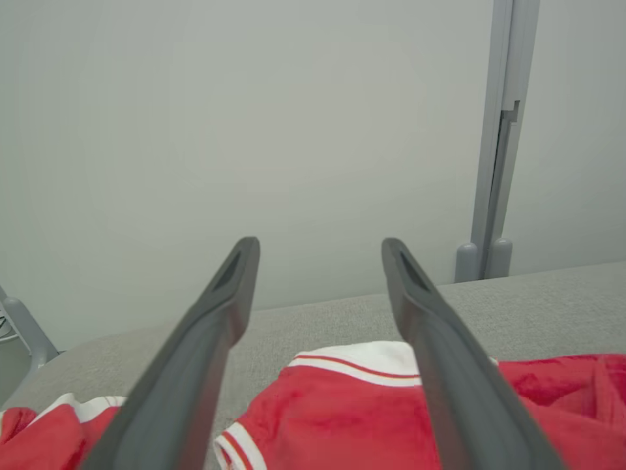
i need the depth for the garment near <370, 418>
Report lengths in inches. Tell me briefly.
7.0 inches or so.
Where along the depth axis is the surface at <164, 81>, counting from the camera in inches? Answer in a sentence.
It's 18.7 inches away.
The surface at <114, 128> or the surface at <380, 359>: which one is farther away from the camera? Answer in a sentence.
The surface at <114, 128> is more distant.
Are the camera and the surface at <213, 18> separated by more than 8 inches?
Yes.
